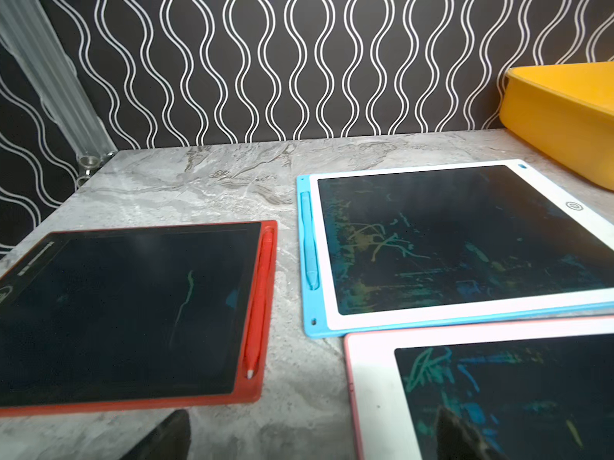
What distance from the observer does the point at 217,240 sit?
23.6cm

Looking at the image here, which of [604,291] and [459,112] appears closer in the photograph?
[604,291]

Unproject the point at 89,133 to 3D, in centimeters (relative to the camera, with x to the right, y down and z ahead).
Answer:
(-32.8, -13.8, 39.3)

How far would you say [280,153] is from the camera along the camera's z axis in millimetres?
387

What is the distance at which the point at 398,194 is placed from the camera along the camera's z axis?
0.872 ft

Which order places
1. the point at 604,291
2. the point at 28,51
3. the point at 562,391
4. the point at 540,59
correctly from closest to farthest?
the point at 562,391 < the point at 604,291 < the point at 28,51 < the point at 540,59

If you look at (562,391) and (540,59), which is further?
(540,59)

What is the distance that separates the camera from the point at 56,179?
35.6 cm

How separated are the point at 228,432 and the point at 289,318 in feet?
0.219

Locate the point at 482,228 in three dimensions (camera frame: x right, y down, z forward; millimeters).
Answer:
(155, -2, 221)

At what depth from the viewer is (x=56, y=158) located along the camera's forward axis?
1.168 feet

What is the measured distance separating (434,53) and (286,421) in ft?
1.517

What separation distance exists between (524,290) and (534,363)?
0.050m

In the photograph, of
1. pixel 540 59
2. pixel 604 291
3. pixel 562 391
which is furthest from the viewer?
pixel 540 59

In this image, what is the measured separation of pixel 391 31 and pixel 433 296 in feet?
1.177

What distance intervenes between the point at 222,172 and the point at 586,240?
1.254 feet

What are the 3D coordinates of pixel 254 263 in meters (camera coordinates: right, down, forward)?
(-0.043, 0.026, 0.215)

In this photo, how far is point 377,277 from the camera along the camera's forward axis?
0.195 meters

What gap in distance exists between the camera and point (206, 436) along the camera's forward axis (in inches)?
5.71

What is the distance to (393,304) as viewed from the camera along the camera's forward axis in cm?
17.8

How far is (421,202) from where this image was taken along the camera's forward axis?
253 mm

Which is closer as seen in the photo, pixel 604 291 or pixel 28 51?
pixel 604 291

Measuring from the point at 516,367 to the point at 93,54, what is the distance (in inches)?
22.30
